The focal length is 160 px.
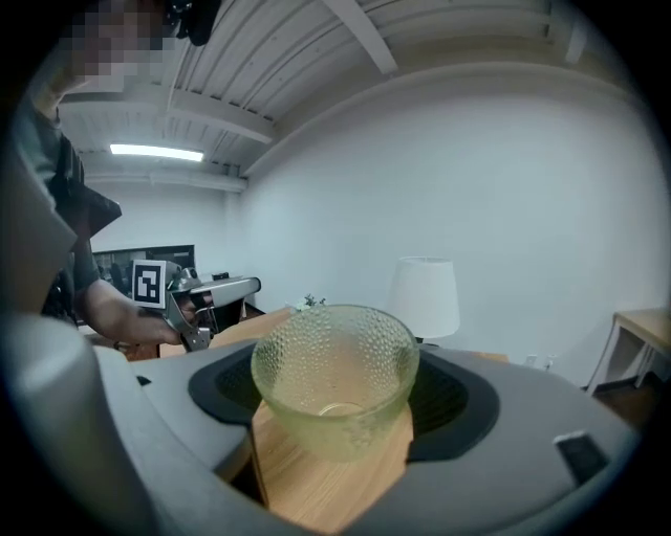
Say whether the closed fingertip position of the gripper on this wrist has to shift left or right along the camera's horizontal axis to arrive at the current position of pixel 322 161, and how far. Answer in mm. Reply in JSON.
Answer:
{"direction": "left", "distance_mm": 99}

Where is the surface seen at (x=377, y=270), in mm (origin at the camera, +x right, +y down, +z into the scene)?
(295, 58, 1061)

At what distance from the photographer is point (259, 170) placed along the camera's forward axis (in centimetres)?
188.1

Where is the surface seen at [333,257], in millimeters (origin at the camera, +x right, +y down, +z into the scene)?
(-7, -42, 1279)

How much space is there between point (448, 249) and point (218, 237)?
3190 mm

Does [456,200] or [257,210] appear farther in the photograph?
[257,210]

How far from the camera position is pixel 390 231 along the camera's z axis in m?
0.974

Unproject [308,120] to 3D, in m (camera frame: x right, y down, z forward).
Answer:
(-0.237, -1.294, 1.160)

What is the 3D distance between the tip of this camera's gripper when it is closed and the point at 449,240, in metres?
0.930

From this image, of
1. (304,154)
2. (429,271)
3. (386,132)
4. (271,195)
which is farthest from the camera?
(271,195)

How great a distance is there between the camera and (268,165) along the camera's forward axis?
1.733 m

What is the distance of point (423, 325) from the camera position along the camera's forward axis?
0.877 feet

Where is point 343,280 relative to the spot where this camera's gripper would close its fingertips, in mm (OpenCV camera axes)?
(75, 89, 1141)

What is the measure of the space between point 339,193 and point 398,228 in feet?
1.793

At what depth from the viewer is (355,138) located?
100.7 centimetres

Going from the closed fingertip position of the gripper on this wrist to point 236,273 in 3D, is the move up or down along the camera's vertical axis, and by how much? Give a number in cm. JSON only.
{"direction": "down", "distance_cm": 15.0}

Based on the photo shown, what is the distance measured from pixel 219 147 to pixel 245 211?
1.069 metres

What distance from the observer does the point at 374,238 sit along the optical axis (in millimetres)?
1047

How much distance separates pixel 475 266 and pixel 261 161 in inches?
96.62

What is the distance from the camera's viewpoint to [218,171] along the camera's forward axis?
2.156 meters

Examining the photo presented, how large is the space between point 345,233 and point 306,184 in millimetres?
639

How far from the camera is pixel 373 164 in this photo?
3.161ft

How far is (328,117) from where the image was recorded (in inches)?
44.41

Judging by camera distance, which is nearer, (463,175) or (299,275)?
(463,175)

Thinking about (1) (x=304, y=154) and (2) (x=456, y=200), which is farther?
(1) (x=304, y=154)

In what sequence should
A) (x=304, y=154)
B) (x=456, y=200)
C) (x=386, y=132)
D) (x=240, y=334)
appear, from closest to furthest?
(x=240, y=334) < (x=456, y=200) < (x=386, y=132) < (x=304, y=154)

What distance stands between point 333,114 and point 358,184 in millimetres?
752
